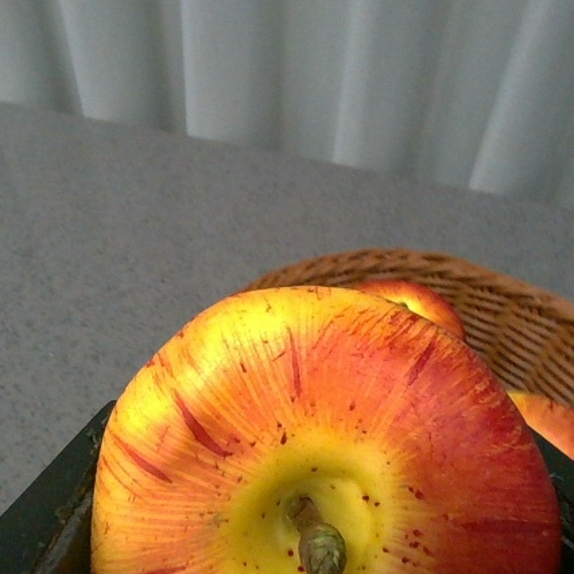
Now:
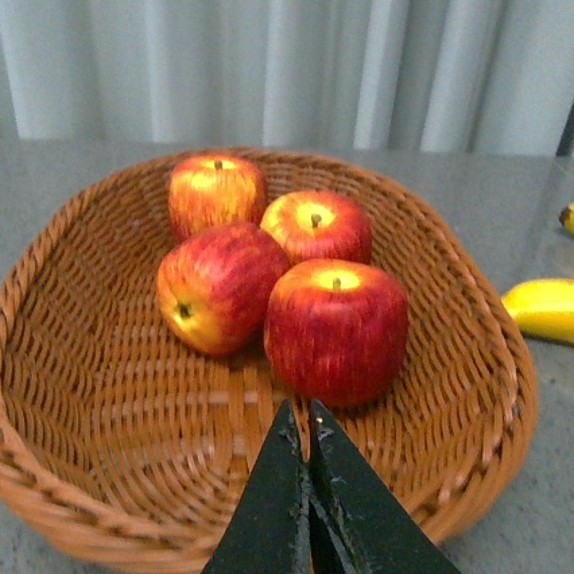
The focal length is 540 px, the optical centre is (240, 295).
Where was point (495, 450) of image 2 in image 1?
out of view
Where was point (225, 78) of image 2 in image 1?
[438, 94]
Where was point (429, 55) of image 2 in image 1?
out of view
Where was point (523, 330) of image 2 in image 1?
out of view
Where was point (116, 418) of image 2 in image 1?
out of view
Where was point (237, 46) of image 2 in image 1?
[464, 57]
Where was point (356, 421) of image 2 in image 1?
out of view
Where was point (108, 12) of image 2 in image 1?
[306, 2]
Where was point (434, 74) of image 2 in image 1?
out of view
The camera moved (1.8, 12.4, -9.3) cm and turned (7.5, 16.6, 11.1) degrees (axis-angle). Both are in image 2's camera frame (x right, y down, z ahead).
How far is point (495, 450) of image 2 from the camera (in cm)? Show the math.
Same point in image 1: out of view, so can't triangulate
Depth by eye ≈ 18.2 cm
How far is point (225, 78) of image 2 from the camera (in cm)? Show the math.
Same point in image 1: (438, 94)
Lens distortion: small
Without the rotation = (438, 94) rotated by (-7.5, -16.6, -11.1) degrees = (238, 162)
Parallax in y = 162 - 78 = 84 px
Pixels from centre = 162 - 295 = -133 px
Depth = (focal length × move down - pixels from centre × move ahead) / parallax = (540 × 12.4 - (-133) × (-9.3)) / 84 = (6696 - 1236.9) / 84 = 5459.1 / 84 = 65.0 cm
